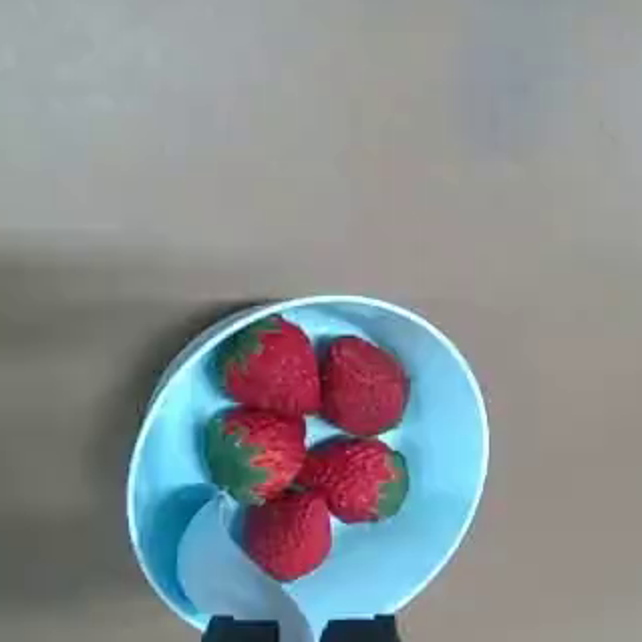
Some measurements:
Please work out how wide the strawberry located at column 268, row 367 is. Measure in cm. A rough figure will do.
3 cm
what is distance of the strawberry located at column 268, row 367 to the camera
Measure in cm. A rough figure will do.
24 cm
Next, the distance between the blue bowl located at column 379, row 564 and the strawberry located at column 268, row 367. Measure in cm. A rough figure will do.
9 cm
